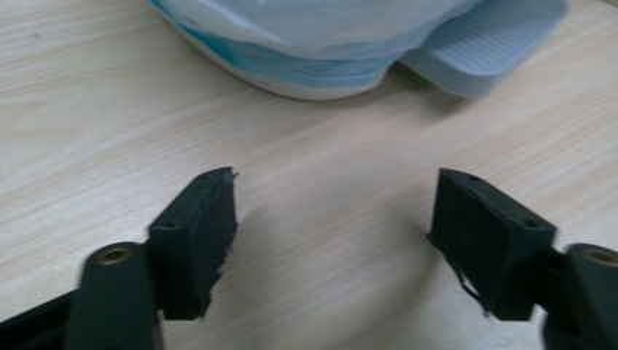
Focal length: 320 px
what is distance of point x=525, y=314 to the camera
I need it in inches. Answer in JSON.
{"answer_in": 2.5}
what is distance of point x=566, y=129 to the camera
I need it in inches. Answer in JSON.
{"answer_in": 5.3}
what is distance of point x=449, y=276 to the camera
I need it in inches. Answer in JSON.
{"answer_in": 4.0}
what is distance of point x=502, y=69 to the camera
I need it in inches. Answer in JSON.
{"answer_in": 4.1}
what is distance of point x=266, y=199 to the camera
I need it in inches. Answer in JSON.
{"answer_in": 4.4}
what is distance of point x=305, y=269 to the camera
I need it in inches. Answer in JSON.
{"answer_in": 4.0}
